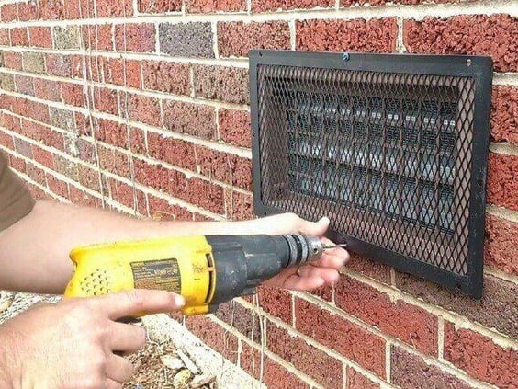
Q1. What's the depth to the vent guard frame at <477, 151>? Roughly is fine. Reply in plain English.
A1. The vent guard frame at <477, 151> appears at a camera distance of 93 cm.

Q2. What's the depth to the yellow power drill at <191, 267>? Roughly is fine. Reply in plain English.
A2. The yellow power drill at <191, 267> appears at a camera distance of 96 cm.

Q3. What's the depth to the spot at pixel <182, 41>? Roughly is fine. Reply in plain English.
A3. The spot at pixel <182, 41> appears at a camera distance of 136 cm.

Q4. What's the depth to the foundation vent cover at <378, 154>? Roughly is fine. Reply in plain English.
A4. The foundation vent cover at <378, 154> appears at a camera distance of 105 cm.

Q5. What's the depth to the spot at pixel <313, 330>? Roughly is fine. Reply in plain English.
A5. The spot at pixel <313, 330> appears at a camera distance of 122 cm.

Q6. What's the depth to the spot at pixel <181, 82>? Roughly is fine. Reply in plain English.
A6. The spot at pixel <181, 82> appears at a camera distance of 138 cm.

